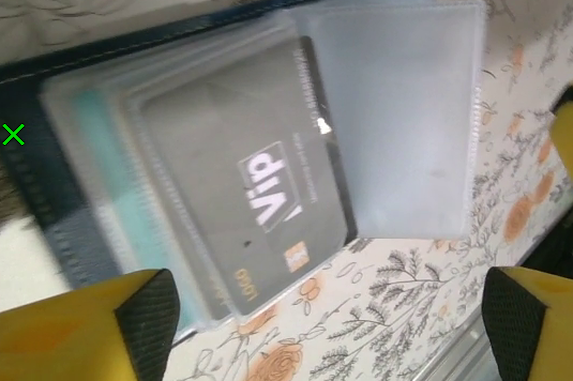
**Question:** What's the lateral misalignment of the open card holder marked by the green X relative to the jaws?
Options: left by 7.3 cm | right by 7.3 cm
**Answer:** left by 7.3 cm

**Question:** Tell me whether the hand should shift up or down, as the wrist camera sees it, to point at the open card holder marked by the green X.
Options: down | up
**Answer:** up

